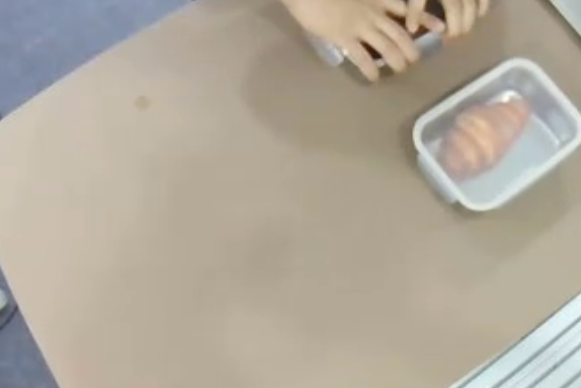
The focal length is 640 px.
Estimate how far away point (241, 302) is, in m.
0.708
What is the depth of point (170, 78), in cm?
76.5
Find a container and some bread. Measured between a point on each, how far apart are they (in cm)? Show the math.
Container: pixel (553, 131), depth ≈ 78.0 cm
Bread: pixel (482, 131), depth ≈ 73.5 cm
Gap in the image plane ≈ 9.8 cm
Depth gap = 78.0 − 73.5 = 4.5 cm
Distance = √(gap in the image plane² + depth gap²) = √(9.8² + 4.5²) = 10.8 cm
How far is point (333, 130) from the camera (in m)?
0.767
